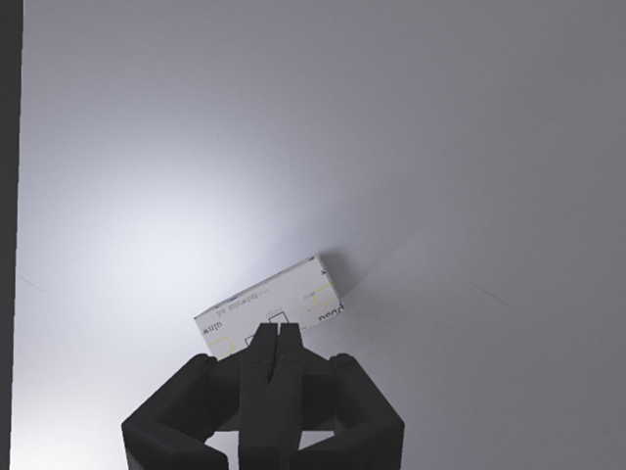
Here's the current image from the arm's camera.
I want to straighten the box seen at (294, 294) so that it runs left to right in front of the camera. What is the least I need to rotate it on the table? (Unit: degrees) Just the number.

27

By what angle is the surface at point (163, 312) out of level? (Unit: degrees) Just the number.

0

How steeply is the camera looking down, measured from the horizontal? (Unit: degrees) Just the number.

89

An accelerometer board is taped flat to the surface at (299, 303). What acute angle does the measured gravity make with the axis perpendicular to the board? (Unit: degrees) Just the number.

0

